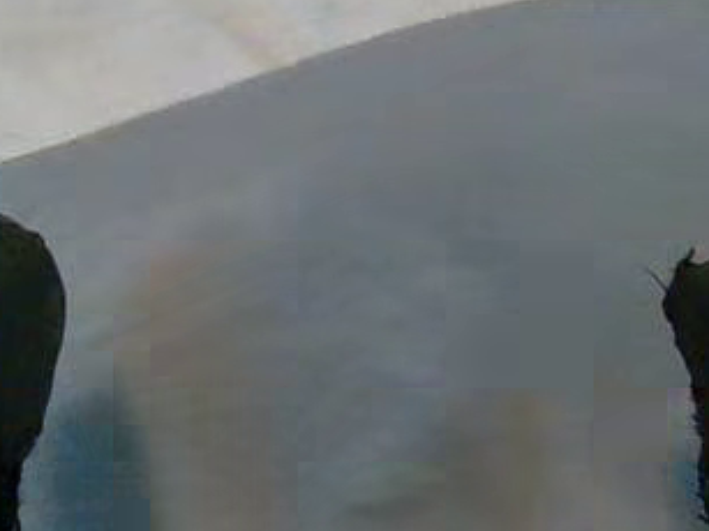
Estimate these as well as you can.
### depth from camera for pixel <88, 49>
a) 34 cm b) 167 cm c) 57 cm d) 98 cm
c

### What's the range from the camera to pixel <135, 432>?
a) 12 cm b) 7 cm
a

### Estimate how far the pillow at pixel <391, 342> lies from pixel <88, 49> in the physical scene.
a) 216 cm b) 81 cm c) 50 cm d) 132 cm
c

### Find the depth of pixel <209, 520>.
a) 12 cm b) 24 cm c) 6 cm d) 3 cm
a

